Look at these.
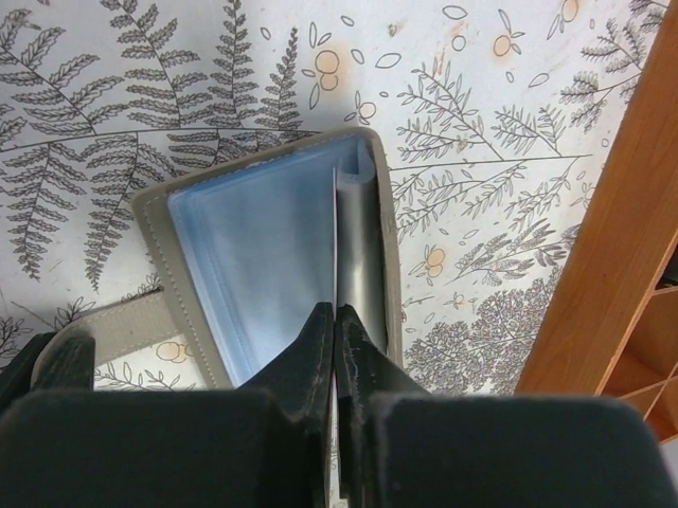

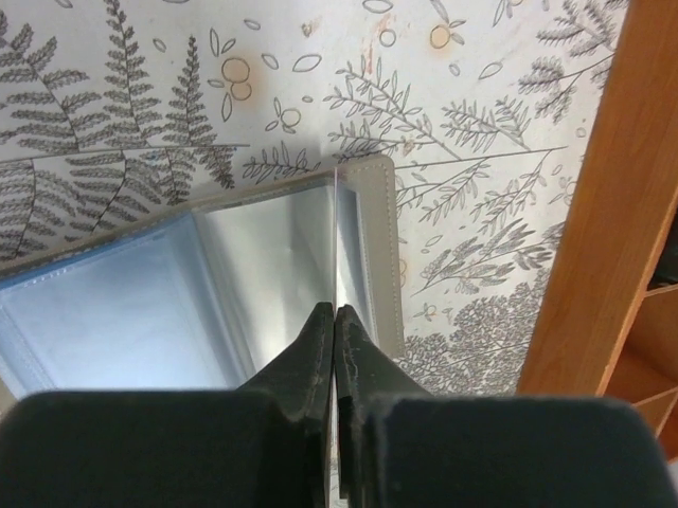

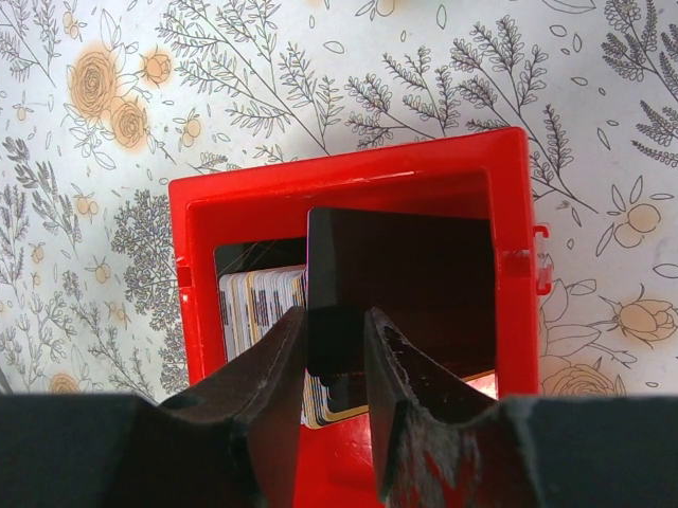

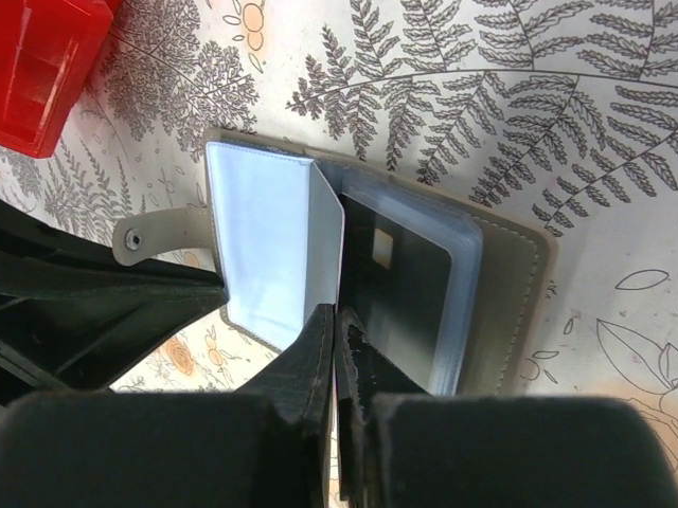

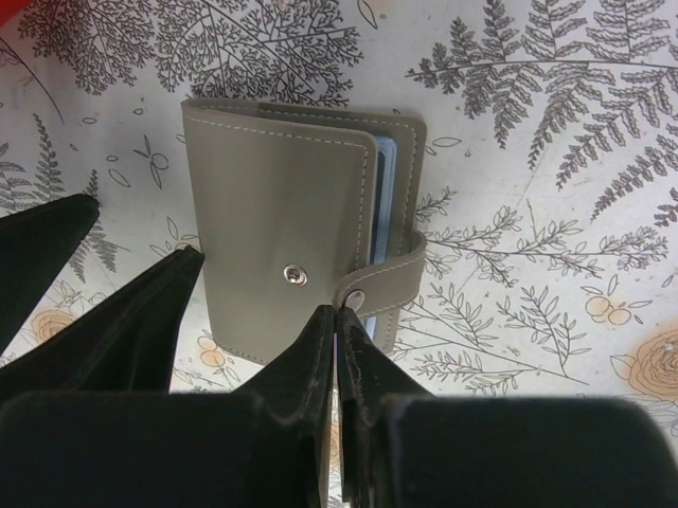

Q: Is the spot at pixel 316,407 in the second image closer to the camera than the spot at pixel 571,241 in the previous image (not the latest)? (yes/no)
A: yes
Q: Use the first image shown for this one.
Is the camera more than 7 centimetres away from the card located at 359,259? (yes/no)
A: yes
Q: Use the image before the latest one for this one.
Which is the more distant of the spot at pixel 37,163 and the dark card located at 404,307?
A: spot at pixel 37,163
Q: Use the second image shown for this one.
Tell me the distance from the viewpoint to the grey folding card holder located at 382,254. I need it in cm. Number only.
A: 19.3
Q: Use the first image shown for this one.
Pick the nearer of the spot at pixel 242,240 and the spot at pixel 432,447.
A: spot at pixel 432,447
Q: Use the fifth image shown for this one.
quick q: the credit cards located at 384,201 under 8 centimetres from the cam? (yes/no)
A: no
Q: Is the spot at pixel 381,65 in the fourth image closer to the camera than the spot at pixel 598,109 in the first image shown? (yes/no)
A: yes
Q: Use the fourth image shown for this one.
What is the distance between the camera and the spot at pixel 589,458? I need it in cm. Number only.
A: 3.0
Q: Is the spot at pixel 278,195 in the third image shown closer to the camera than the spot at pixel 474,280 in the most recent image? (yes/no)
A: yes
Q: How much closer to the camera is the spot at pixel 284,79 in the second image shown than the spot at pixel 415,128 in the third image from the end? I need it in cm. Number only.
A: 4.7
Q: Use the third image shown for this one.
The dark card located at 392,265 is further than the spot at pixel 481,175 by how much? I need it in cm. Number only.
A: 2.4
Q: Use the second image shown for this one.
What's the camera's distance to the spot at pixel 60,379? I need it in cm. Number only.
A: 15.0
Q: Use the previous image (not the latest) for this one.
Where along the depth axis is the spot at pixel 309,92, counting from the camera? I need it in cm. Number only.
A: 16.7
